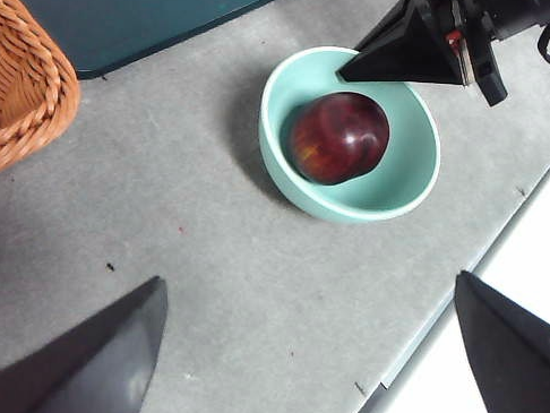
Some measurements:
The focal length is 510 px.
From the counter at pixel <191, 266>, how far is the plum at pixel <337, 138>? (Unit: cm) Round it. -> 11
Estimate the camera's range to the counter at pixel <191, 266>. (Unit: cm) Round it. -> 30
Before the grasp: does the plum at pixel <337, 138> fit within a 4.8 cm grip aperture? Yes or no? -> no
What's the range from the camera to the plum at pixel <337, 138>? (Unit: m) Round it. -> 0.31
